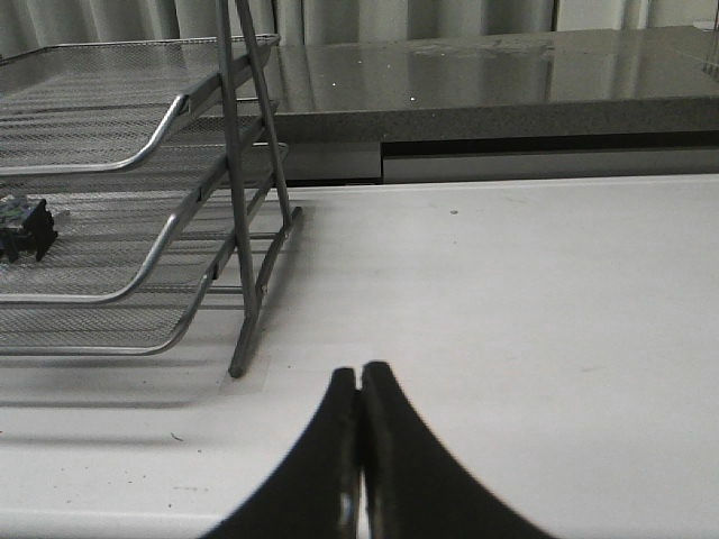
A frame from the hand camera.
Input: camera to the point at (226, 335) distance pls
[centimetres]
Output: 44.1
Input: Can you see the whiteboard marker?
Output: no
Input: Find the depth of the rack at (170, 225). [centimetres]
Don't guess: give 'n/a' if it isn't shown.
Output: 32.4
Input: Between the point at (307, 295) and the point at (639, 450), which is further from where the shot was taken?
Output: point at (307, 295)
